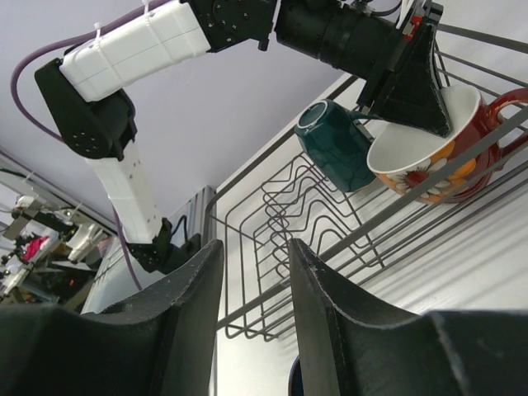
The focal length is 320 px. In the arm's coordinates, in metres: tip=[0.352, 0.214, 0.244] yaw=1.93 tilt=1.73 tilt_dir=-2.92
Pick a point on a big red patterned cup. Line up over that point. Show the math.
Big red patterned cup: pixel (406, 154)
Going straight down, the gripper lands: below the picture
Gap right in the picture ≈ 0.080 m
Gap up in the picture ≈ 0.188 m
Picture right, in the arm's axes = (cos(yaw), sin(yaw)) = (cos(1.93), sin(1.93)) = (-0.352, 0.936)
Picture up, in the arm's axes = (-sin(yaw), cos(yaw)) = (-0.936, -0.352)
Move = gap right × picture right + gap up × picture up = 0.080 × (-0.352, 0.936) + 0.188 × (-0.936, -0.352) = (-0.204, 0.009) m
Goal = tip + move = (0.352, 0.214) + (-0.204, 0.009) = (0.148, 0.223) m
Length of the move = √((-0.204)² + 0.009²) = 0.204 m
Already lined up (within 0.02 m)? 0.204 ≥ 0.02, so no
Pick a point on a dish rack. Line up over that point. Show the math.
Dish rack: pixel (364, 231)
Going straight down, the gripper lands: below the picture
Gap right in the picture ≈ 0.018 m
Gap up in the picture ≈ 0.091 m
Picture right, in the arm's axes = (cos(yaw), sin(yaw)) = (cos(1.93), sin(1.93)) = (-0.352, 0.936)
Picture up, in the arm's axes = (-sin(yaw), cos(yaw)) = (-0.936, -0.352)
Move = gap right × picture right + gap up × picture up = 0.018 × (-0.352, 0.936) + 0.091 × (-0.936, -0.352) = (-0.092, -0.015) m
Goal = tip + move = (0.352, 0.214) + (-0.092, -0.015) = (0.260, 0.199) m
Length of the move = √((-0.092)² + (-0.015)²) = 0.093 m
Already lined up (within 0.02 m)? 0.093 ≥ 0.02, so no
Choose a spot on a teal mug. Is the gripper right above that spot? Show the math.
Teal mug: pixel (334, 139)
Going straight down, the gripper lands: below the picture
Gap right in the picture ≈ 0.023 m
Gap up in the picture ≈ 0.249 m
Picture right, in the arm's axes = (cos(yaw), sin(yaw)) = (cos(1.93), sin(1.93)) = (-0.352, 0.936)
Picture up, in the arm's axes = (-sin(yaw), cos(yaw)) = (-0.936, -0.352)
Move = gap right × picture right + gap up × picture up = 0.023 × (-0.352, 0.936) + 0.249 × (-0.936, -0.352) = (-0.241, -0.066) m
Goal = tip + move = (0.352, 0.214) + (-0.241, -0.066) = (0.111, 0.148) m
Length of the move = √((-0.241)² + (-0.066)²) = 0.250 m
Lined up (within 0.02 m)? 0.250 ≥ 0.02, so no
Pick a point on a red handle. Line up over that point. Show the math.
Red handle: pixel (520, 95)
Going straight down, the gripper lands: below the picture
Gap right in the picture ≈ 0.170 m
Gap up in the picture ≈ 0.139 m
Picture right, in the arm's axes = (cos(yaw), sin(yaw)) = (cos(1.93), sin(1.93)) = (-0.352, 0.936)
Picture up, in the arm's axes = (-sin(yaw), cos(yaw)) = (-0.936, -0.352)
Move = gap right × picture right + gap up × picture up = 0.170 × (-0.352, 0.936) + 0.139 × (-0.936, -0.352) = (-0.190, 0.110) m
Goal = tip + move = (0.352, 0.214) + (-0.190, 0.110) = (0.162, 0.324) m
Length of the move = √((-0.190)² + 0.110²) = 0.220 m
Already lined up (within 0.02 m)? 0.220 ≥ 0.02, so no
